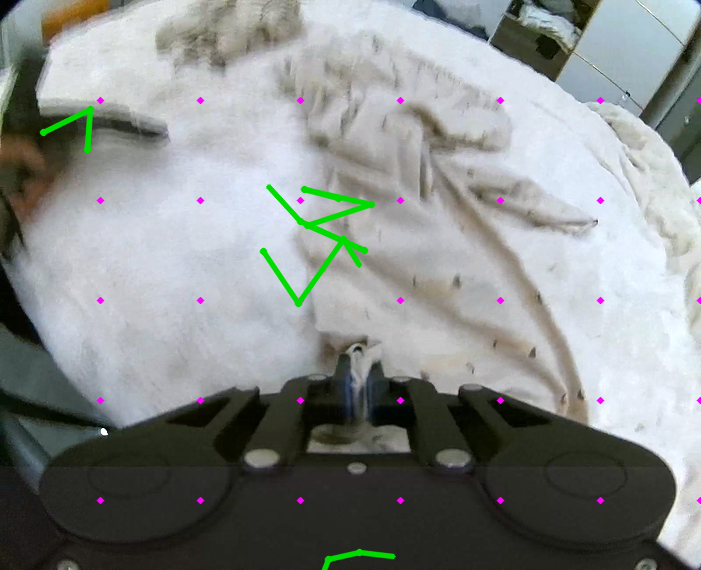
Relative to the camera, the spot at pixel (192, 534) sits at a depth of 3.6 centimeters.
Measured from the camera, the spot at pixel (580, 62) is 108.4 centimeters away.
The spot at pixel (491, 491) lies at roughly 4.4 centimeters from the camera.
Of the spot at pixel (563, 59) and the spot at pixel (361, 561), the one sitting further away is the spot at pixel (563, 59).
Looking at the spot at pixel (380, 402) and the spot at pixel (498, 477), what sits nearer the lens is the spot at pixel (498, 477).
